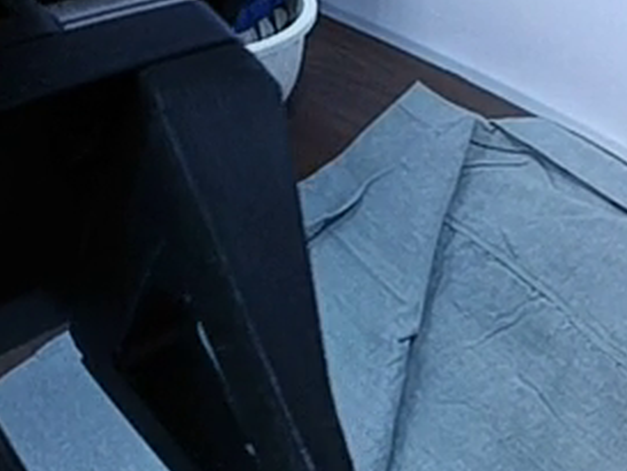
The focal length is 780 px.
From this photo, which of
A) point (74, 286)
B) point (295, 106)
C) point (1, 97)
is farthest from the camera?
point (295, 106)

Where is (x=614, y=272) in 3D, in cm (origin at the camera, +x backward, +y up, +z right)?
(-42.6, -1.8, 17.3)

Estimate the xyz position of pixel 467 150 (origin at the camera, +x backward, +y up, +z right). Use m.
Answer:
(-0.492, 0.055, 0.098)

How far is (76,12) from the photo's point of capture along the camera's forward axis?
9.6 cm

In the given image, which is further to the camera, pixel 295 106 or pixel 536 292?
pixel 295 106

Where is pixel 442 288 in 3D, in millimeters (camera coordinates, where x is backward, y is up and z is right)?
(-433, -29, 72)

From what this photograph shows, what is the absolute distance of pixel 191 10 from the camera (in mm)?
102

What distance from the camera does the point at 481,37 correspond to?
1.967ft

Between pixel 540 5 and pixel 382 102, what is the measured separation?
139 millimetres

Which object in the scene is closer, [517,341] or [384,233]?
[517,341]

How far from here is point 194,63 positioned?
0.317 ft

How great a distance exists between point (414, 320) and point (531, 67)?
0.891 ft

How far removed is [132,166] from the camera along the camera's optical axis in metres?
0.099

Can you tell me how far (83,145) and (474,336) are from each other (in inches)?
13.24

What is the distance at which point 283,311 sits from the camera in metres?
0.094

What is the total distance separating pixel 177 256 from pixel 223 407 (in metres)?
0.031

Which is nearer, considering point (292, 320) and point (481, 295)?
point (292, 320)

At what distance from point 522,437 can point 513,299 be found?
0.280ft

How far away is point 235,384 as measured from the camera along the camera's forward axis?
94mm

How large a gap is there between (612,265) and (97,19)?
390 millimetres

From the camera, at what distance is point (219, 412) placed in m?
0.117

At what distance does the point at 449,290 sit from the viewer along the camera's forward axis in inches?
16.94

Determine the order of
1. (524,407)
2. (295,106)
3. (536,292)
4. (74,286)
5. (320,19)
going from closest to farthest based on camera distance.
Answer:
(74,286), (524,407), (536,292), (295,106), (320,19)
